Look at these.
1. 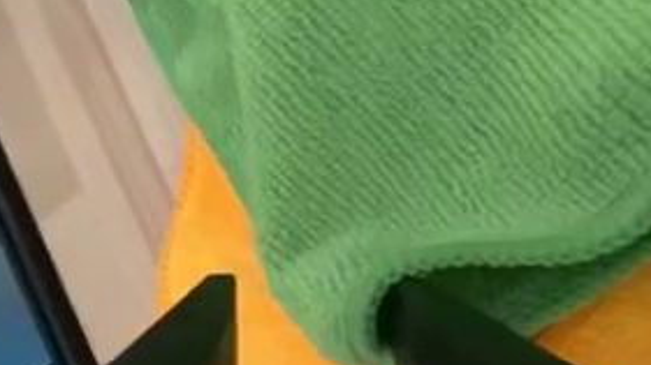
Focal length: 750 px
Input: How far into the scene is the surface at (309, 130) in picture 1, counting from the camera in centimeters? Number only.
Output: 13.8
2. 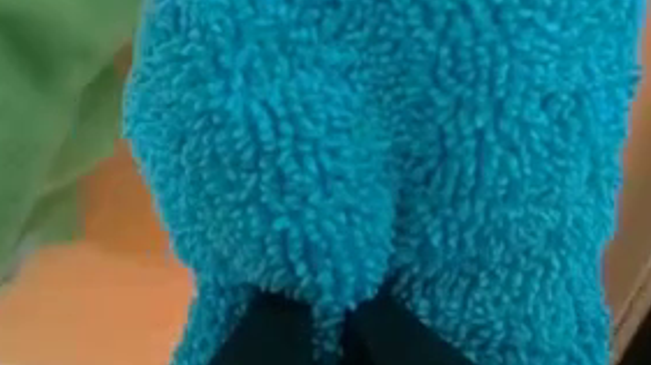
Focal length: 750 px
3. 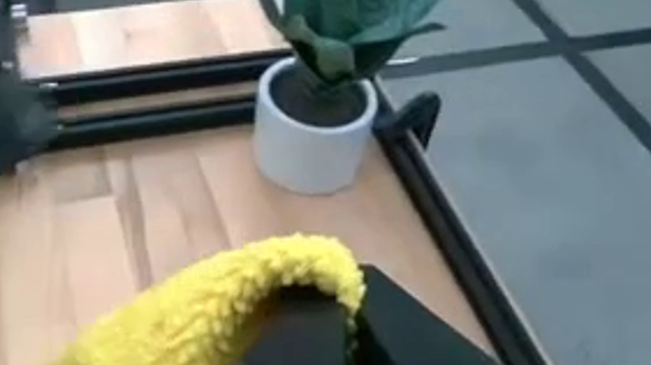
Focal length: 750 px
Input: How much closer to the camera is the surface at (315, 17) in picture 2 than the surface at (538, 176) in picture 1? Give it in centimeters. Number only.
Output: 2.2
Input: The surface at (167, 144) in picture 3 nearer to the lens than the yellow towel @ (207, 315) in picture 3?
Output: no
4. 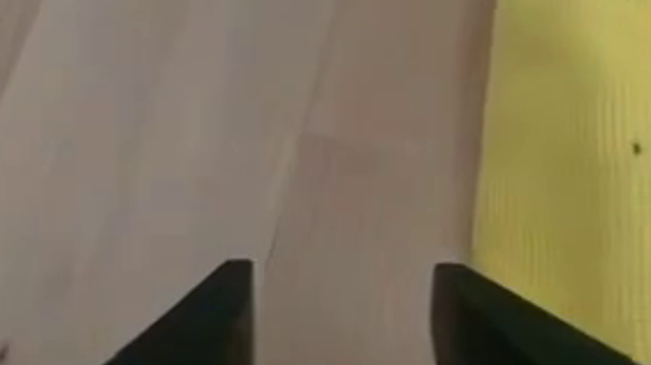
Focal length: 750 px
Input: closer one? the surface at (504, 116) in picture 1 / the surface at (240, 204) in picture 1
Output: surface at (504, 116) in picture 1
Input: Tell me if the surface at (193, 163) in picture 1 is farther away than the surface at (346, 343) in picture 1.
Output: yes
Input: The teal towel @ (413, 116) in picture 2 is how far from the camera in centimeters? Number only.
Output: 10.1
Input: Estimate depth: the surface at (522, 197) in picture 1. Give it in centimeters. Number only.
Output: 12.2
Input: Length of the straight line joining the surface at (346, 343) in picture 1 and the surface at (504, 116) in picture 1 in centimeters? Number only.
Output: 4.5
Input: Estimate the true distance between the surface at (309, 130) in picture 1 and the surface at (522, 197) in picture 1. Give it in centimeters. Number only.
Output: 3.9
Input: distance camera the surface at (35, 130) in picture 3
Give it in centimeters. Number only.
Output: 18.8
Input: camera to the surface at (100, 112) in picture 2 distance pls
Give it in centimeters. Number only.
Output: 19.6
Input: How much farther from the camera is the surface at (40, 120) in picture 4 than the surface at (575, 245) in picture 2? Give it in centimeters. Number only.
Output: 11.9
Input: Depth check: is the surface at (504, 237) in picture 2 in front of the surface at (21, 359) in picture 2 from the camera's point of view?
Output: yes
